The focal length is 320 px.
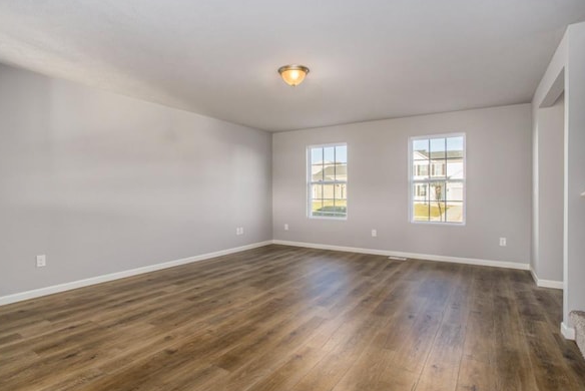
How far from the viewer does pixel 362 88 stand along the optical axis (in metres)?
4.04

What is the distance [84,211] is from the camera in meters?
3.87

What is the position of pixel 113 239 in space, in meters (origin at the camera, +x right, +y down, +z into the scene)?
(-2.30, 0.56, 4.17)

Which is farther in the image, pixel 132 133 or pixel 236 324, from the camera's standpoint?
pixel 132 133

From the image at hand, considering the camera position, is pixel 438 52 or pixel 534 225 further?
pixel 534 225

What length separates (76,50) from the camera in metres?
2.92

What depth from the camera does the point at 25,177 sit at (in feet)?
11.1

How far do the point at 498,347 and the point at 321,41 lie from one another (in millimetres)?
2734

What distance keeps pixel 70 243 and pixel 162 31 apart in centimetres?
266

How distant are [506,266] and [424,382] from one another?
3782 millimetres

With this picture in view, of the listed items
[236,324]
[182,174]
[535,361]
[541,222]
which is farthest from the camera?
[182,174]

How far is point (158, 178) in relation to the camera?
4.73 metres

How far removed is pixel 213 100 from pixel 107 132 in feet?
4.64

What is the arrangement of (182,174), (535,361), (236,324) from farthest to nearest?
(182,174), (236,324), (535,361)

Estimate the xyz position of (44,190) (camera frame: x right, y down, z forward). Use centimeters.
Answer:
(-271, -5, 353)

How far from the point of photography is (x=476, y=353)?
88.8 inches

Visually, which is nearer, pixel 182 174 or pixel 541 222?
pixel 541 222

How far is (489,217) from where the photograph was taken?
16.3 feet

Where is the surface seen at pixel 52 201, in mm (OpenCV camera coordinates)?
(-2664, 62, 3587)

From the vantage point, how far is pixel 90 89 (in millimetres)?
3924

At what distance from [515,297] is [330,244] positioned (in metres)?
3.31

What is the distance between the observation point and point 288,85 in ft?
12.9

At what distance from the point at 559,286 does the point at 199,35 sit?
463cm
